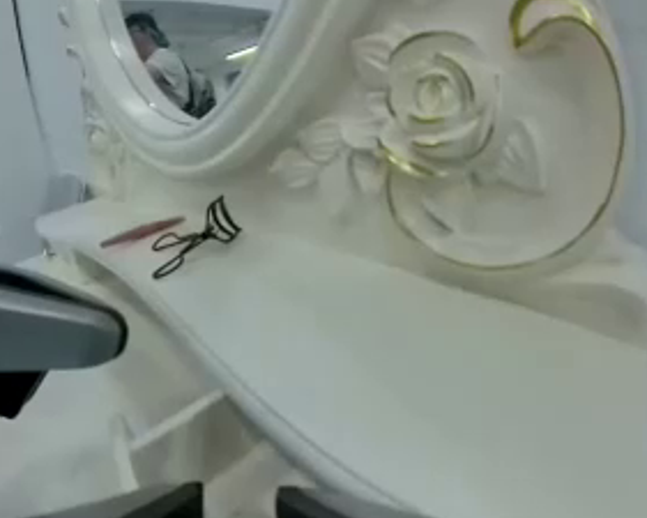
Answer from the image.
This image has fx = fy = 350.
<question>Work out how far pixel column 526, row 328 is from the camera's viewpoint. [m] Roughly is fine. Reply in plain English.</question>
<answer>In this image, the depth of pixel column 526, row 328 is roughly 0.16 metres.</answer>
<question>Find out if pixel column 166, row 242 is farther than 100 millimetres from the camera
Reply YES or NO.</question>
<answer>YES</answer>
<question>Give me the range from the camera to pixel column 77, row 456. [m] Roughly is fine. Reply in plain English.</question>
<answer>Pixel column 77, row 456 lies at roughly 0.17 metres from the camera.</answer>
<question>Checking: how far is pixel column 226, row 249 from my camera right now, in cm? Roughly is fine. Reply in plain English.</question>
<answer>The range from the camera to pixel column 226, row 249 is 26 centimetres.</answer>
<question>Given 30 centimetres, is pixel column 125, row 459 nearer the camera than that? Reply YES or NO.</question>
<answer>YES</answer>
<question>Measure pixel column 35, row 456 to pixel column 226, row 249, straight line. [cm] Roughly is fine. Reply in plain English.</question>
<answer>Straight-line distance, pixel column 35, row 456 to pixel column 226, row 249: 22 centimetres.</answer>
